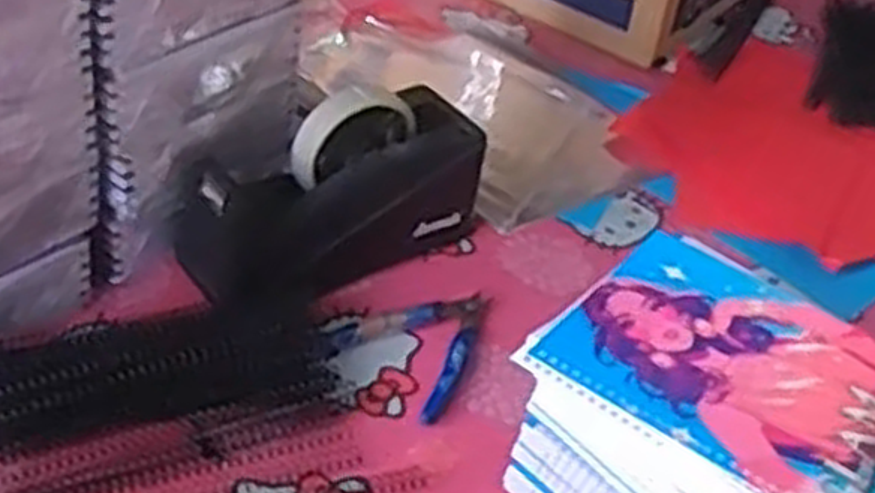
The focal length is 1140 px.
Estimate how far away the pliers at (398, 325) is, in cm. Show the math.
Edges: (323, 334), (480, 334)
Physical size across the view ≈ 9.8 cm
Size in the image = 480 − 323 = 157 px
Distance = focal length × physical size ÷ size in the image = 1140 × 9.8 ÷ 157 = 71.2 cm
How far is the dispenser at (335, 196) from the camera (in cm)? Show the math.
Edges: (174, 255), (484, 131)
Physical size across the view ≈ 22.0 cm
Size in the image = √((484 − 174)² + (255 − 131)²) = 334 px
Distance = focal length × physical size ÷ size in the image = 1140 × 22.0 ÷ 334 = 75.1 cm
